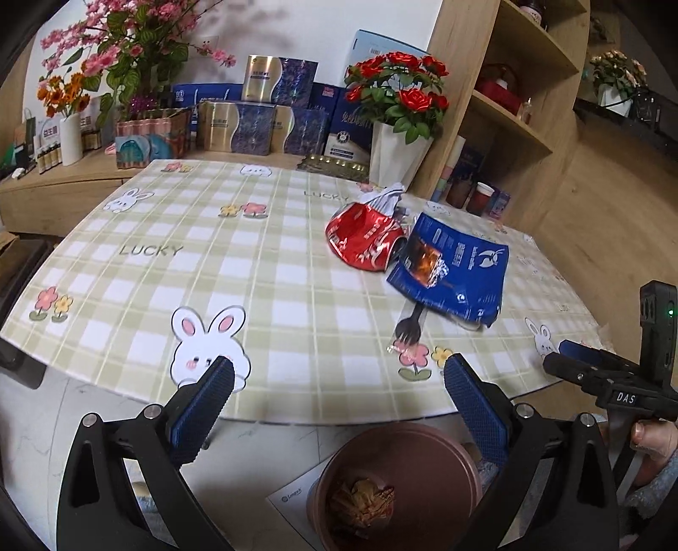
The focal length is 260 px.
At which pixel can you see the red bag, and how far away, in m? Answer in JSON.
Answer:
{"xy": [364, 237], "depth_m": 0.340}

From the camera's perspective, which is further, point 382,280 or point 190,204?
point 190,204

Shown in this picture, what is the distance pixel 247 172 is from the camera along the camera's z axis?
50.9 centimetres

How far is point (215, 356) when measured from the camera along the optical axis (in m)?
0.20

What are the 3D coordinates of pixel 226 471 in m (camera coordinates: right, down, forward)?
(-0.078, 0.134, 0.135)

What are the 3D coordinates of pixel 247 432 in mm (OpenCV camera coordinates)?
(-66, 112, 162)

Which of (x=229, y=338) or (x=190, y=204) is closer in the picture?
(x=229, y=338)

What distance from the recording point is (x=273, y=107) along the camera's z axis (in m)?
0.62

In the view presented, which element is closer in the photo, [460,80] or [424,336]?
[424,336]

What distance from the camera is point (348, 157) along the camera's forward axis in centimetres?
85.1

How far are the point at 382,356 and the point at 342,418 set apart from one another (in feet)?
0.26

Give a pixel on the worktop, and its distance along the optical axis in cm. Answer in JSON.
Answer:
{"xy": [263, 296], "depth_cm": 26.4}

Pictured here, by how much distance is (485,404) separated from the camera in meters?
0.07

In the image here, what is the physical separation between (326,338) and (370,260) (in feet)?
0.42

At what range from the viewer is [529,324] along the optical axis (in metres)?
0.35

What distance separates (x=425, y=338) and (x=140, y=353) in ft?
0.95

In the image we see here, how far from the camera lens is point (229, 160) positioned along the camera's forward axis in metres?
0.64

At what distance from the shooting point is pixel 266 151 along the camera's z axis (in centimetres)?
71.9

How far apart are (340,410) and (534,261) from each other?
0.72m
